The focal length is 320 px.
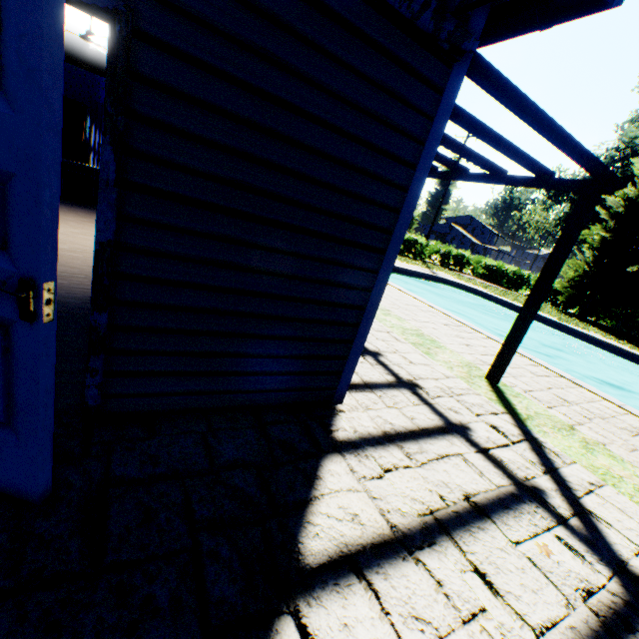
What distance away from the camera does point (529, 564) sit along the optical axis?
2066 mm

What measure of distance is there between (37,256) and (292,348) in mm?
1730

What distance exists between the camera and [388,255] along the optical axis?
2.64m

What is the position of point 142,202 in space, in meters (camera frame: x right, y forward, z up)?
(-0.96, 1.74, 0.64)

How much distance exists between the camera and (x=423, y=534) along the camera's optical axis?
2.05 meters

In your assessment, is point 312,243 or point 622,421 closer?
point 312,243

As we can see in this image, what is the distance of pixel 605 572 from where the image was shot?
2.19 m

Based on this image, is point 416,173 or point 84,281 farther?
point 84,281

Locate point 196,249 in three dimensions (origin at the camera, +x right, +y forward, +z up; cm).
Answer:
(-76, 196, 43)

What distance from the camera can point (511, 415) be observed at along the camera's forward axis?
4.09m

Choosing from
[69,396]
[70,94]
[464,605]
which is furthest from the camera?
[70,94]

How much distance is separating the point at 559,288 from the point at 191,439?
87.3 ft

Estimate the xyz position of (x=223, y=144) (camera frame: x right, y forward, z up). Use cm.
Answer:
(-54, 180, 98)

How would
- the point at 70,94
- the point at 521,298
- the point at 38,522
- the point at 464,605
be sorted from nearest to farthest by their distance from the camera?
the point at 38,522 → the point at 464,605 → the point at 70,94 → the point at 521,298

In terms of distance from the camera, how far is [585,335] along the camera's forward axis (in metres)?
14.4

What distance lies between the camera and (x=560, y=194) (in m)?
35.6

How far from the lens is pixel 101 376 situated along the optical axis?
2.01 metres

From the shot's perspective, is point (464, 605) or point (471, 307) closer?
point (464, 605)

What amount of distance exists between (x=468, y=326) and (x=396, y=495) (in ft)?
22.8

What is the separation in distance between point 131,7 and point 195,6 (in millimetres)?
283

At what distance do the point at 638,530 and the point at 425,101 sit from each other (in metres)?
3.88

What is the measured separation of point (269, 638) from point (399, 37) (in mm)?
3238

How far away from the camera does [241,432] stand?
7.91 ft
